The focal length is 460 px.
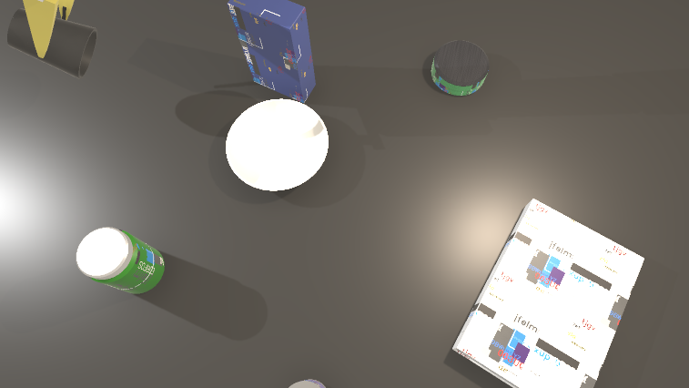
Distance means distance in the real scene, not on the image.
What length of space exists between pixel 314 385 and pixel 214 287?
0.202 metres

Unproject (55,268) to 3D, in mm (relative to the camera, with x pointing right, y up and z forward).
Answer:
(-391, -100, 626)

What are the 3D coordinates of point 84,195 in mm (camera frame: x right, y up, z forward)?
(-374, -2, 663)

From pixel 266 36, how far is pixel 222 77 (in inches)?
6.57

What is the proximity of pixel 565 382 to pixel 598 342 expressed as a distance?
0.210 feet

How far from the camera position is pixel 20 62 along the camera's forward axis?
74.8cm

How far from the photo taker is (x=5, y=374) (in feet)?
1.902

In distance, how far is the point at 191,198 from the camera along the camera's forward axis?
25.92 inches

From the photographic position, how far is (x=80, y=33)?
22.68 inches

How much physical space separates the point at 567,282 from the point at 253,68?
52.9 centimetres

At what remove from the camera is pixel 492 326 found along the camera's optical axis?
0.559 metres

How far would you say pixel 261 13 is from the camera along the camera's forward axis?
562 millimetres

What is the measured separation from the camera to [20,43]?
0.562 m

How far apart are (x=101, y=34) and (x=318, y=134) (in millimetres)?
422

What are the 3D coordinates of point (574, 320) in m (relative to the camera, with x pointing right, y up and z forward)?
(0.283, -0.154, 0.559)

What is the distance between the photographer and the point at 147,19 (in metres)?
0.775

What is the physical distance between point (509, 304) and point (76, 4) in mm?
844

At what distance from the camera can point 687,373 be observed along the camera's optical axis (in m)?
0.562
